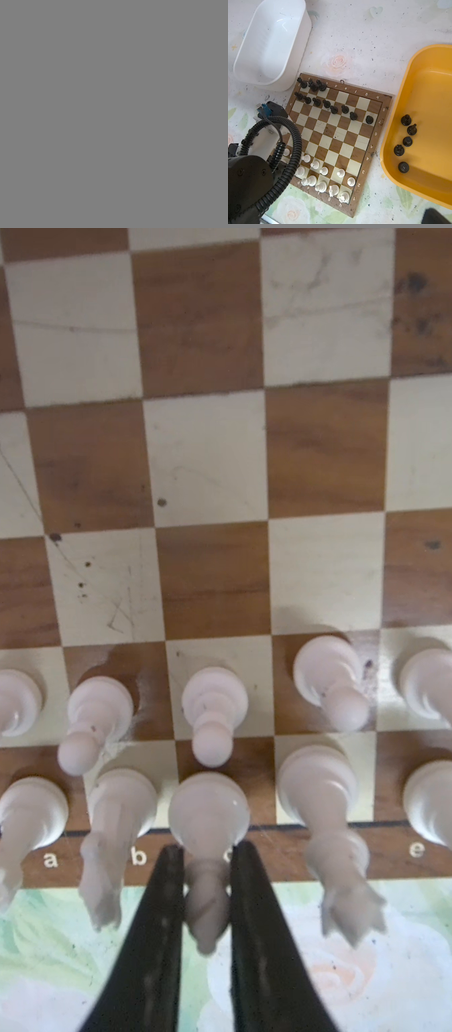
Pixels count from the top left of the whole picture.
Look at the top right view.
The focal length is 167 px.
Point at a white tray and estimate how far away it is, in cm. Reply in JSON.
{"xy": [274, 41], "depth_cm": 50.8}
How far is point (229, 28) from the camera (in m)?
0.592
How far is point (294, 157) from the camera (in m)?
0.169
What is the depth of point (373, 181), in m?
0.337
